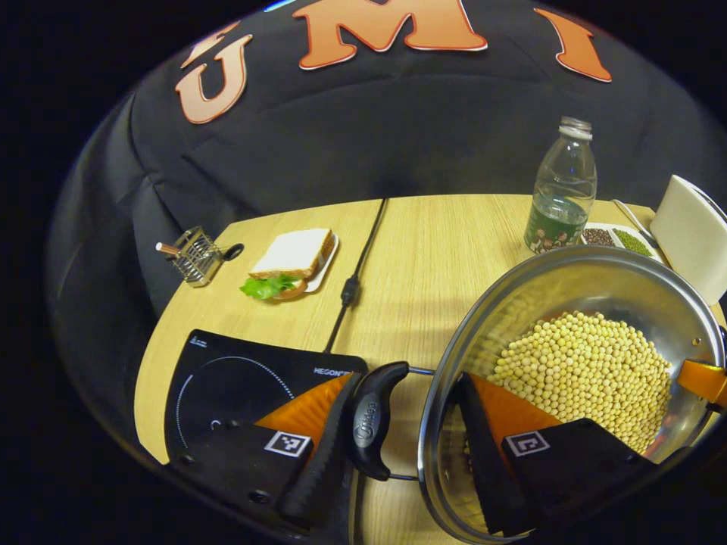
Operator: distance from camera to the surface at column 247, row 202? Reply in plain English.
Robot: 65.1 cm.
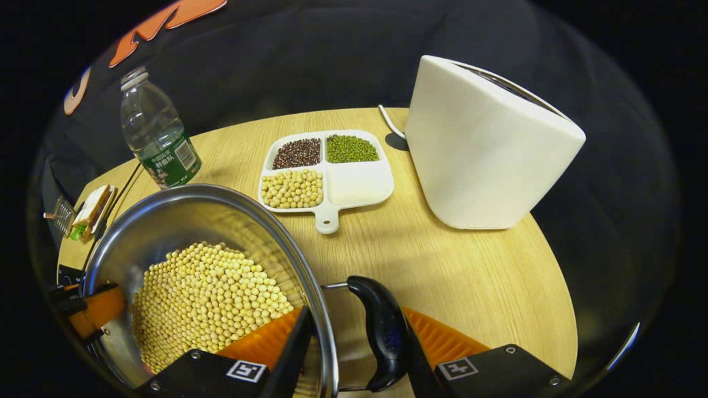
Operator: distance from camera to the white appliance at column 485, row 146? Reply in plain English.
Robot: 14.5 cm.
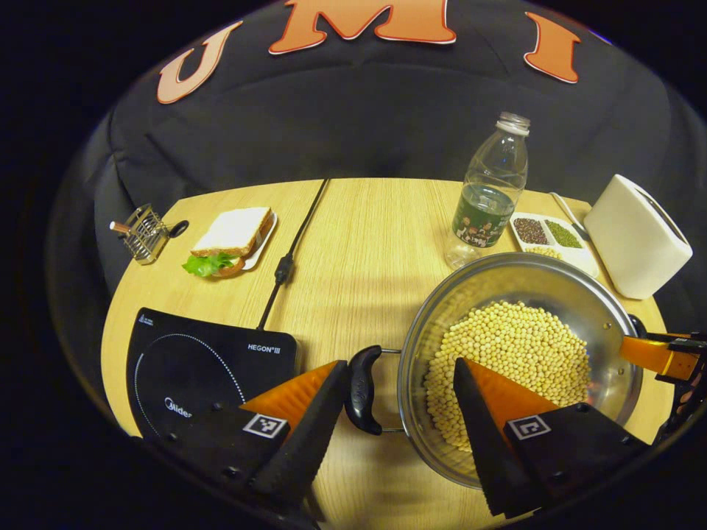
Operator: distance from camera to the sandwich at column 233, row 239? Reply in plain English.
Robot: 32.6 cm.
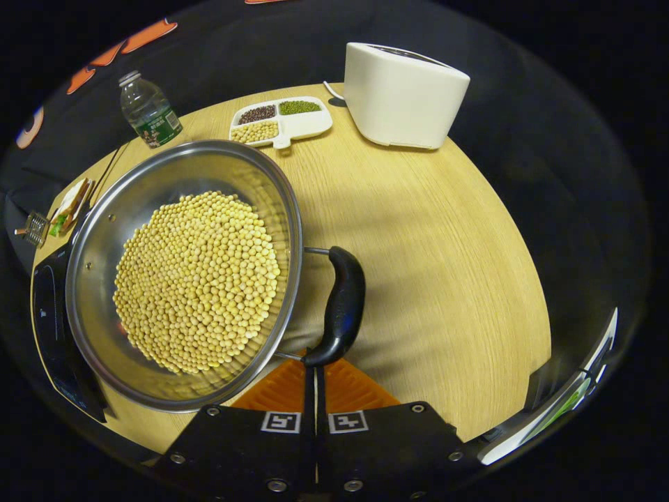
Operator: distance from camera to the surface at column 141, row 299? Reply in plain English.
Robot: 17.0 cm.
